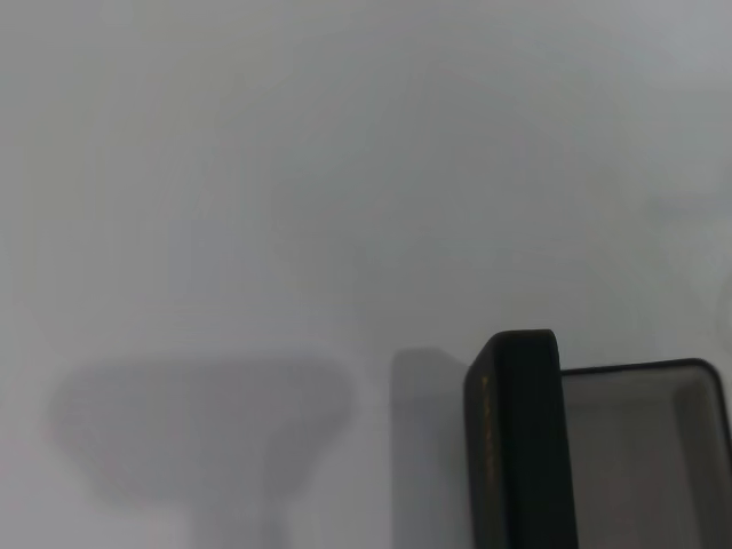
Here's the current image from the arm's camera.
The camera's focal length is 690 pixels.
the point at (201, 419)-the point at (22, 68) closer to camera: point at (201, 419)
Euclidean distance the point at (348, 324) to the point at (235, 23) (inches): 12.4
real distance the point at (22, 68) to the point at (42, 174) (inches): 4.5
